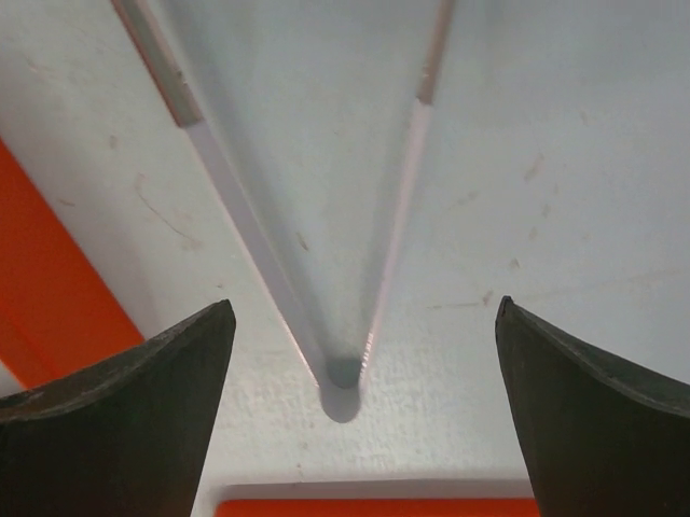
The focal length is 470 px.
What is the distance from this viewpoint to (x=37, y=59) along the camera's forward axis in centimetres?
18.7

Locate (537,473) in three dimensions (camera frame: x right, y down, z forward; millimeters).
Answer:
(48, 53, 112)

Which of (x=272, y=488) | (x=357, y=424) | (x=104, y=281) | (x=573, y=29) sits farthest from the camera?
(x=272, y=488)

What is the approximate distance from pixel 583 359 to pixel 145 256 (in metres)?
0.187

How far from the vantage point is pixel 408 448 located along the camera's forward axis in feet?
0.815

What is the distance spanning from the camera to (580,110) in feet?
0.584

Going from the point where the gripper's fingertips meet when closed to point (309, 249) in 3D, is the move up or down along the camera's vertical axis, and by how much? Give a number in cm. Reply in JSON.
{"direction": "up", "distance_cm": 2.1}

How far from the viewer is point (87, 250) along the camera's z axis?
217 millimetres

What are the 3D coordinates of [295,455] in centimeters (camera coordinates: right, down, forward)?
(-2.7, 10.8, 25.5)

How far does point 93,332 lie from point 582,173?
0.719 ft

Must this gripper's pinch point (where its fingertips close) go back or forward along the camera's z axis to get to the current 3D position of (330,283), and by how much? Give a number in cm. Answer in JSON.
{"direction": "forward", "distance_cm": 6.5}

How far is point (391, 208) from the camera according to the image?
199 millimetres

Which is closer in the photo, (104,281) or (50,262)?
(50,262)

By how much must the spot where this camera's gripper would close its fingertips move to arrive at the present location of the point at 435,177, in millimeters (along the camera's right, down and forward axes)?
(32, -51, 43)

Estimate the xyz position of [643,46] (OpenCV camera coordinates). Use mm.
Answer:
(112, -80, 167)

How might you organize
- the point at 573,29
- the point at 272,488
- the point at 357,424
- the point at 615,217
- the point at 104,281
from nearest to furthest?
the point at 573,29
the point at 615,217
the point at 104,281
the point at 357,424
the point at 272,488

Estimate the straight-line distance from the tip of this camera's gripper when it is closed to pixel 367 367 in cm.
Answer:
9.0

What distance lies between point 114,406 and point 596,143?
0.617ft

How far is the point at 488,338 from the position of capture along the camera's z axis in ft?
0.720

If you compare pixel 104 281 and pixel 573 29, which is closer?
pixel 573 29

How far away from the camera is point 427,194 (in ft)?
0.641

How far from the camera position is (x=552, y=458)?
10.3 centimetres

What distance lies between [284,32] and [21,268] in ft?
0.446

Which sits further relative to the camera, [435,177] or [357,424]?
[357,424]

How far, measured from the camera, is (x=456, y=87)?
17.8 cm

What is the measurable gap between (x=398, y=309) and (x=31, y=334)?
14.8 centimetres

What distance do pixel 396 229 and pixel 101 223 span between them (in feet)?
0.429
